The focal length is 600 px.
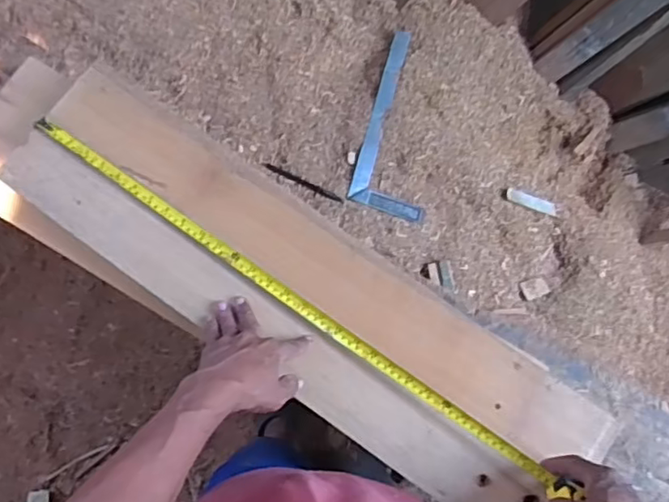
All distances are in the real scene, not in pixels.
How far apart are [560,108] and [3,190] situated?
937 mm

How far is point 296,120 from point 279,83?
0.066 m

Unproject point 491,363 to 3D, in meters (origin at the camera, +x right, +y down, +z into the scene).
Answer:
(0.188, 0.136, 0.717)

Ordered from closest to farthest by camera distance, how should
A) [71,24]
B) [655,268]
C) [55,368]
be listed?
1. [71,24]
2. [655,268]
3. [55,368]

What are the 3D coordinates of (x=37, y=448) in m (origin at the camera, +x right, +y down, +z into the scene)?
(-0.652, 0.435, 1.289)

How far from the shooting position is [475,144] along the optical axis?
103.2 centimetres

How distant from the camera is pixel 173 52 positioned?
99.0 cm

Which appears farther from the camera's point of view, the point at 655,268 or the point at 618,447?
the point at 655,268

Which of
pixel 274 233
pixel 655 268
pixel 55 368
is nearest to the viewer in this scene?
pixel 274 233

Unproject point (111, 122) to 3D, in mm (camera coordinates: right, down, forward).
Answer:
(-281, -161, 749)

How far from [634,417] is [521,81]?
614mm

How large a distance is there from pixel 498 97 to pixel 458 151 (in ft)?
0.529

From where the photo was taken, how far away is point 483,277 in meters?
1.020

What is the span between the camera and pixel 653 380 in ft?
3.925

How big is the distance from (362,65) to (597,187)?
0.503 meters

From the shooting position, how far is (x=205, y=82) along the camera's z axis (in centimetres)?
99.5

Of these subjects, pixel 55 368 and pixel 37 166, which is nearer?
pixel 37 166

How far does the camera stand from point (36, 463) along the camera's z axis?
4.207 feet

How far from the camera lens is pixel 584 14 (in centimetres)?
97.7

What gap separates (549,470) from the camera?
0.659 m

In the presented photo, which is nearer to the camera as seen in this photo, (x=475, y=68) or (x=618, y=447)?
(x=618, y=447)

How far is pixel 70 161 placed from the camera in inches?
28.98

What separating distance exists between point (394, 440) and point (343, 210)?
1.302 ft
